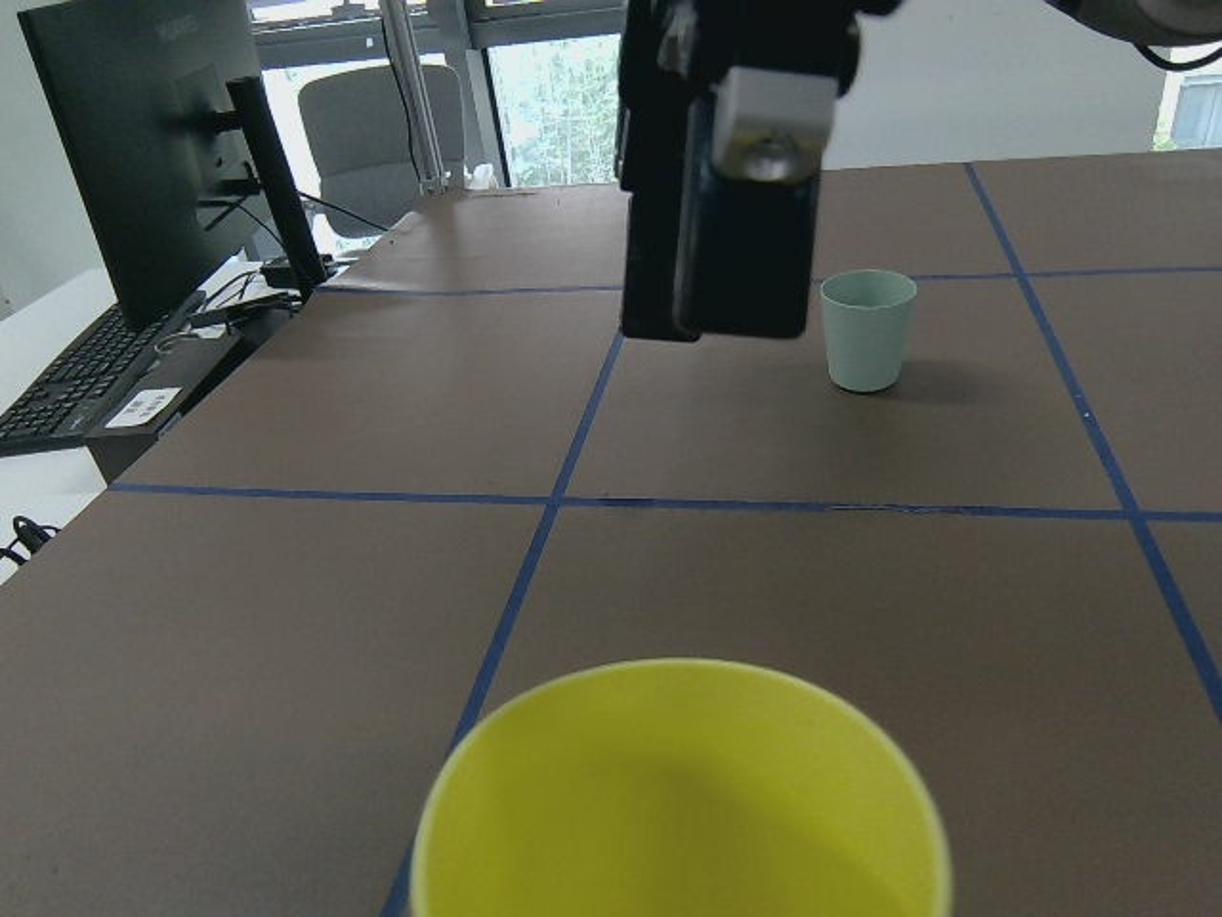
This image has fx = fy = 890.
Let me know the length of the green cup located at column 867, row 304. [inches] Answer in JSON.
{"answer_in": 4.1}
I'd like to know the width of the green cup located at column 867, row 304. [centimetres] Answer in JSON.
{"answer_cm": 6.6}
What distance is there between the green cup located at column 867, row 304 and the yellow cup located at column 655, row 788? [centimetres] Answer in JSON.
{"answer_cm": 66.9}
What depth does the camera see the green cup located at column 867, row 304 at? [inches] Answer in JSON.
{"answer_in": 30.2}
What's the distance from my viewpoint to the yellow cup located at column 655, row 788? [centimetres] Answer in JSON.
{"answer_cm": 16.4}
